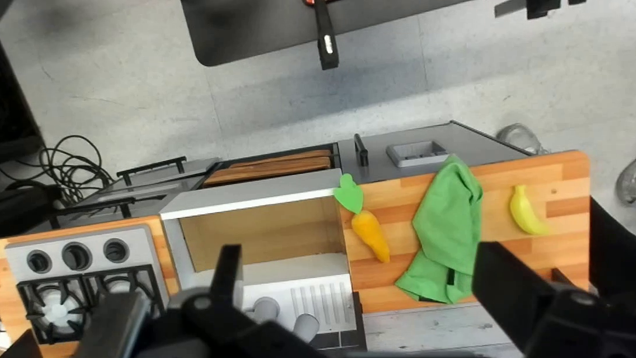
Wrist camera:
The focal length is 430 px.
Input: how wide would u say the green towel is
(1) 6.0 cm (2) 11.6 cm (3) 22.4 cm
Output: (2) 11.6 cm
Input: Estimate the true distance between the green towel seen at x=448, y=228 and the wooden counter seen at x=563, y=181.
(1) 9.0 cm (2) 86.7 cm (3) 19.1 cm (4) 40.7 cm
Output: (3) 19.1 cm
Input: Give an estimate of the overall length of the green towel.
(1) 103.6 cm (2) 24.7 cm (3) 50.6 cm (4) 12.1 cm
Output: (2) 24.7 cm
